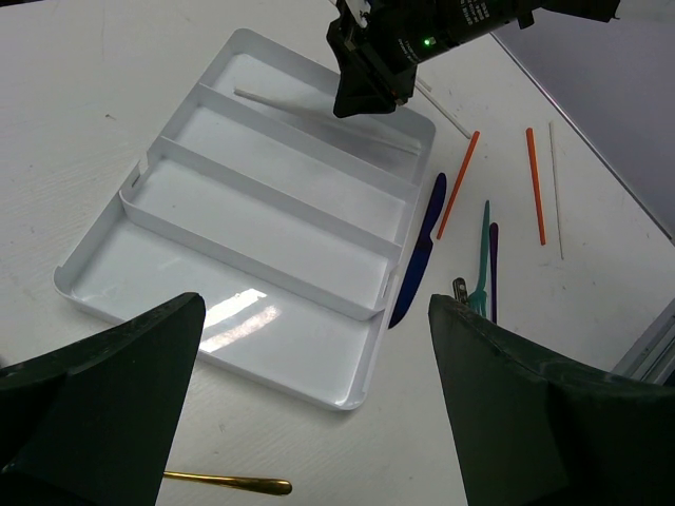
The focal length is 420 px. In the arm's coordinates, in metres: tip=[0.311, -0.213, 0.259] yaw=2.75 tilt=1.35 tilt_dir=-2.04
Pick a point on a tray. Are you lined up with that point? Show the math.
Tray: at (270, 206)
Where the gripper would land if lowered vertically: (242, 392)
Offset right in the image ~ 0.010 m
Offset up in the image ~ 0.186 m
Image right, in the arm's axes = (cos(yaw), sin(yaw)) = (cos(2.75), sin(2.75)) = (-0.924, 0.382)
Image up, in the arm's axes = (-sin(yaw), cos(yaw)) = (-0.382, -0.924)
Move = offset right * image right + offset up * image up = 0.010 * (-0.924, 0.382) + 0.186 * (-0.382, -0.924) = (-0.080, -0.168) m
New position = tip + move = (0.311, -0.213) + (-0.080, -0.168) = (0.231, -0.381) m
Length of the move = sqrt((-0.080)**2 + (-0.168)**2) = 0.186 m
Lined up (within 0.02 m)? 0.186 >= 0.02, so no
